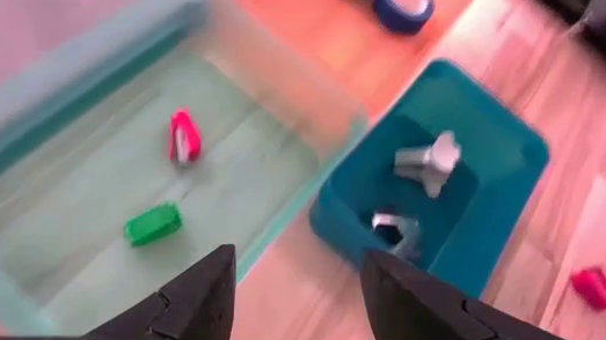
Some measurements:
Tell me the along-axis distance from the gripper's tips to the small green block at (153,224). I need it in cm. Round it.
14 cm.
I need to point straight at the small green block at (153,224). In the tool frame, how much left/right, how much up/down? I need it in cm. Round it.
Left by 9 cm, down by 5 cm.
